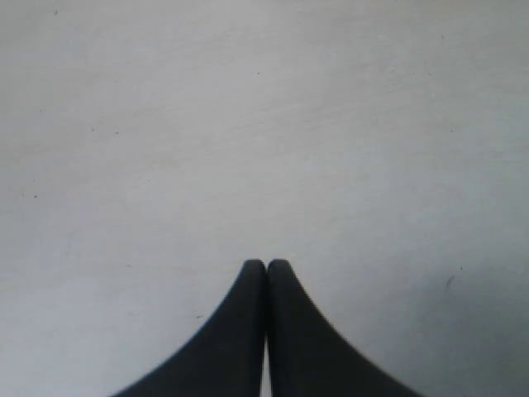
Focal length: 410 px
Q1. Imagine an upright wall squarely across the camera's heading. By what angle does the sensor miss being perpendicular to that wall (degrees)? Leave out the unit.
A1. 24

